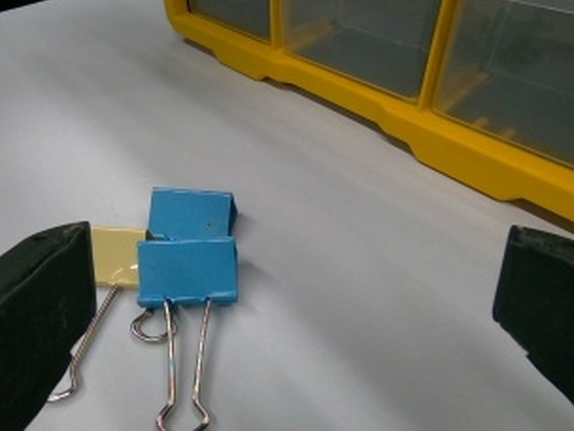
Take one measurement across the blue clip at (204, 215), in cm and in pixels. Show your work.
Real size ≈ 4.2 cm
Endpoints: (150, 212), (235, 218)
Size in the image = √((235 - 150)² + (218 - 212)²) = 85 px
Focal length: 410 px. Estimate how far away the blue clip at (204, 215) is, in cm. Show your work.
Depth = focal length · real size / size in the image = 410 · 4.2 / 85 = 20.3 cm
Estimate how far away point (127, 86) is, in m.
0.34
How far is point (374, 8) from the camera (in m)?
0.22
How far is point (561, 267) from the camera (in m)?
0.07
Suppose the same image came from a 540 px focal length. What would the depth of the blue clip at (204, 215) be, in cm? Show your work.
Depth = focal length · real size / size in the image = 540 · 4.2 / 85 = 26.7 cm
